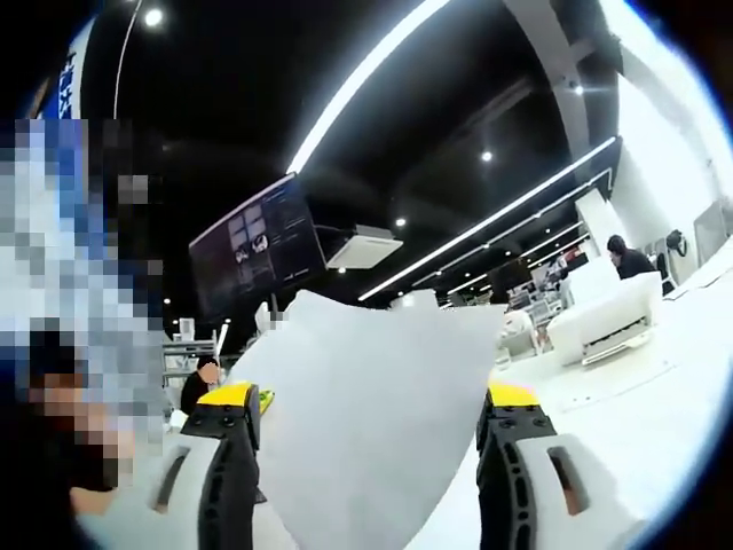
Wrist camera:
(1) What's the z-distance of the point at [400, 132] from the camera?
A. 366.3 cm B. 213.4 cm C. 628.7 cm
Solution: B. 213.4 cm
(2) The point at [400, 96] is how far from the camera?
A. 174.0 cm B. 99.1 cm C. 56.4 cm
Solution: A. 174.0 cm
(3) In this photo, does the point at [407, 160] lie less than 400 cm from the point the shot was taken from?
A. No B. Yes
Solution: B. Yes
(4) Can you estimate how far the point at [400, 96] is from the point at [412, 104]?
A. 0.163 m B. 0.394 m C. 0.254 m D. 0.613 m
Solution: A. 0.163 m
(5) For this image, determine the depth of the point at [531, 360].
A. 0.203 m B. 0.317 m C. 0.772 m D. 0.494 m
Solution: C. 0.772 m
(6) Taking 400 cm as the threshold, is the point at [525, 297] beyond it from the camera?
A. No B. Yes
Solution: A. No
